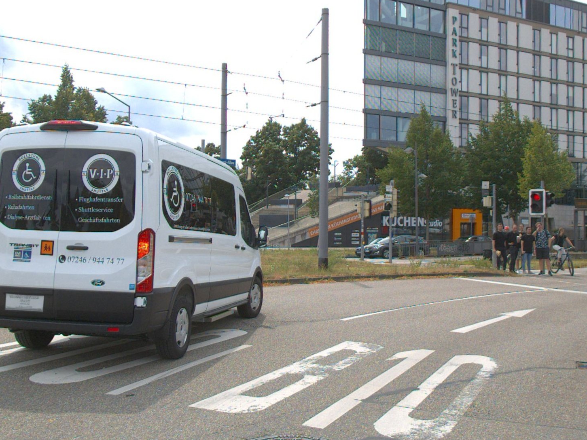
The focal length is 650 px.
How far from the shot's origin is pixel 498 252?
24.1m

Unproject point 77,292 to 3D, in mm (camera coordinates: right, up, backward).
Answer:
(-2116, -680, -6392)

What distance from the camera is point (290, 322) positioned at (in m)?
11.2

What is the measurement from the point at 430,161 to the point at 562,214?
3640cm

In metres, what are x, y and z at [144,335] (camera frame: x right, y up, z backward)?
(-1.52, -1.12, -6.66)

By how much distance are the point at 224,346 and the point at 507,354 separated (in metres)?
3.76

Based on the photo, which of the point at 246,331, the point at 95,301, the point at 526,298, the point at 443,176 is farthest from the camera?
the point at 443,176

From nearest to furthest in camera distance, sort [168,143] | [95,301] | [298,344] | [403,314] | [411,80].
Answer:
[95,301]
[168,143]
[298,344]
[403,314]
[411,80]

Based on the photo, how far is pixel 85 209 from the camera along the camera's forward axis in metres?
6.61

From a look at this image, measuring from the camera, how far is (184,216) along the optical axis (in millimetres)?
7519

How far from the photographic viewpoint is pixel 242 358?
7960 mm

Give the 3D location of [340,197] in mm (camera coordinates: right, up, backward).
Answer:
(5164, 2381, -71469)

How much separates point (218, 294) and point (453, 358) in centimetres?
318

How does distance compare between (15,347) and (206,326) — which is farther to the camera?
(206,326)

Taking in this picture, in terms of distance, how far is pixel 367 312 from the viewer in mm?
12591

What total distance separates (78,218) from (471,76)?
235 ft

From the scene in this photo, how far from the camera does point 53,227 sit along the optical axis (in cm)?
662

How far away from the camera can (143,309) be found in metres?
6.45

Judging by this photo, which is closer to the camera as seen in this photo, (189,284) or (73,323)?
(73,323)

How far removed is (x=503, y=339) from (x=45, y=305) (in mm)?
6689

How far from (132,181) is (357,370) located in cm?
322

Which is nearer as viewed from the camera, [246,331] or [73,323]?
[73,323]

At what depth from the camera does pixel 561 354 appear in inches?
345
